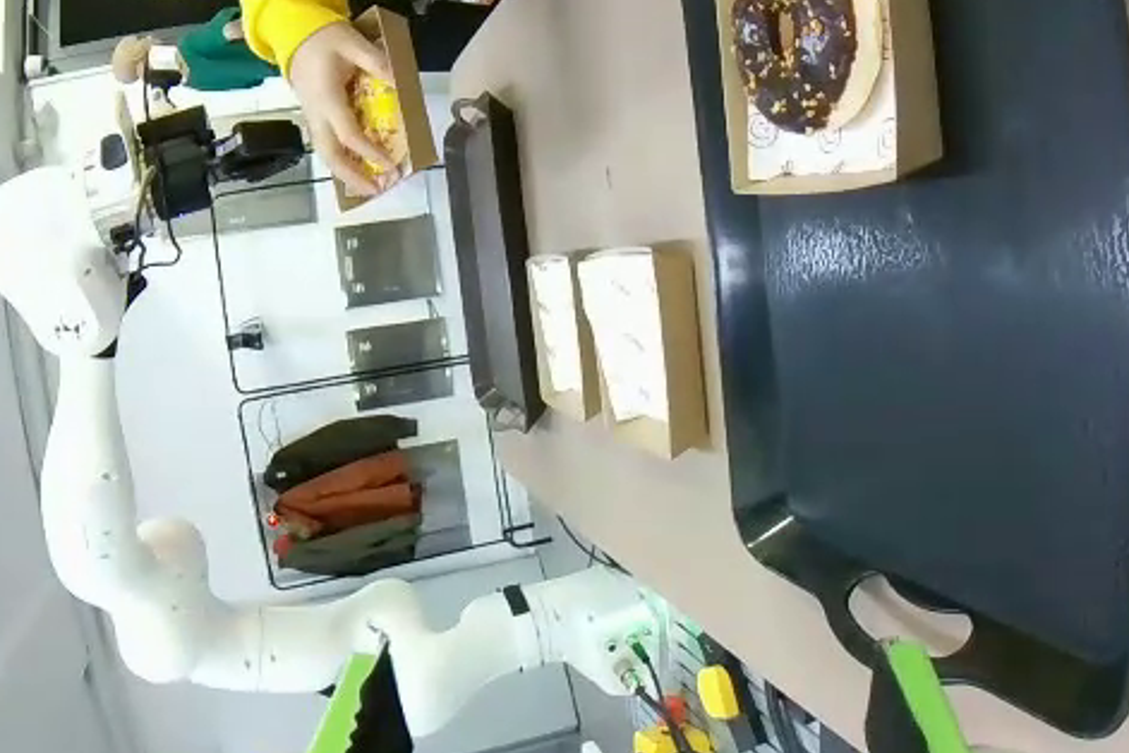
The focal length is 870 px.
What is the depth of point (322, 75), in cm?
60.9
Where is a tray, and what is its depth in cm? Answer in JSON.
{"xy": [940, 332], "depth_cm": 35.1}
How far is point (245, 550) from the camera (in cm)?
412.6
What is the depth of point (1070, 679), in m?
0.29
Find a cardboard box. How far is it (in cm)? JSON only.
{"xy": [679, 430], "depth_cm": 58.9}
